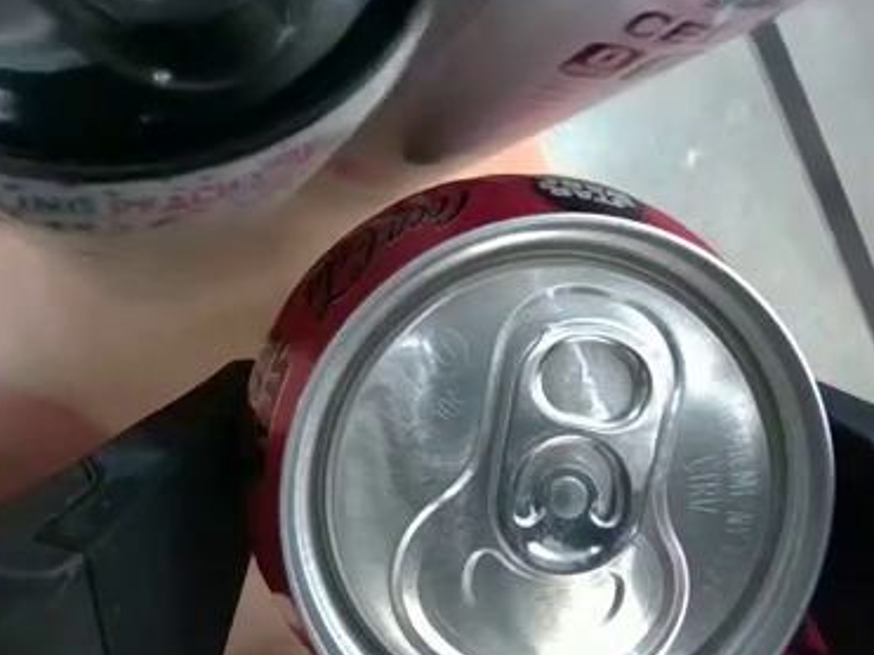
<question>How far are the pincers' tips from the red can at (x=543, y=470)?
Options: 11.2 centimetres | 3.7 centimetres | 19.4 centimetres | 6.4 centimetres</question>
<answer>3.7 centimetres</answer>
